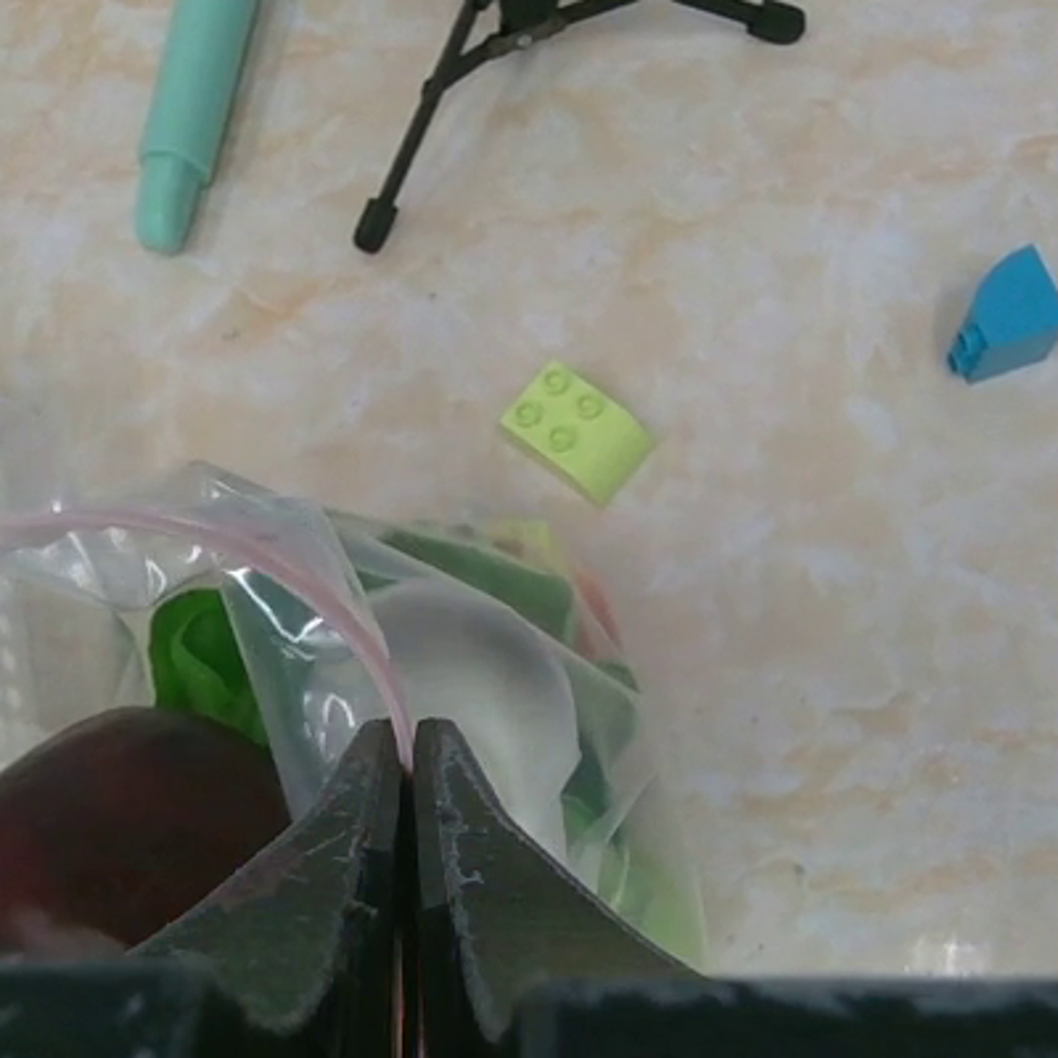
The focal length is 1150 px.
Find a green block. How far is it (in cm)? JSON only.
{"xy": [575, 429], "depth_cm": 42.3}
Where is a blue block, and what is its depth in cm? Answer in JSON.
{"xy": [1006, 313], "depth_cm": 39.0}
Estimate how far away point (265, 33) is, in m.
0.52
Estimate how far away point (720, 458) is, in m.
0.43
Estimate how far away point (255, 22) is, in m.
0.52
